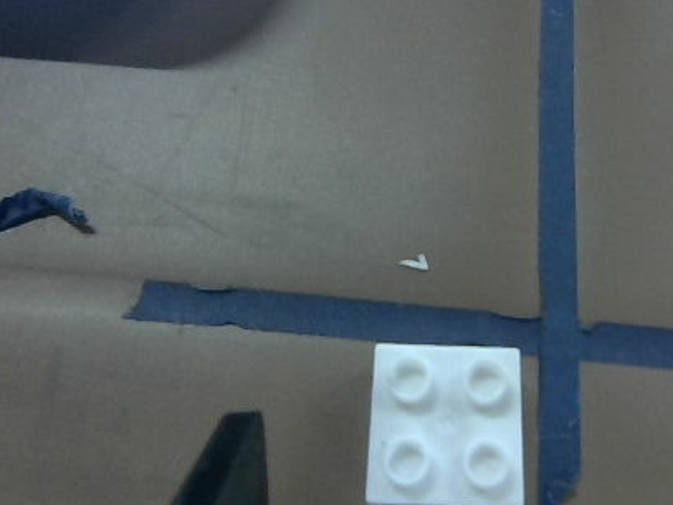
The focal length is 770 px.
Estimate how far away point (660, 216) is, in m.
0.20
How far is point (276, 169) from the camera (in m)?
0.21
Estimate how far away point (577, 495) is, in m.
0.17
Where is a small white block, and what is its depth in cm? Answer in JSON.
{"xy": [447, 403], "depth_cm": 16.0}
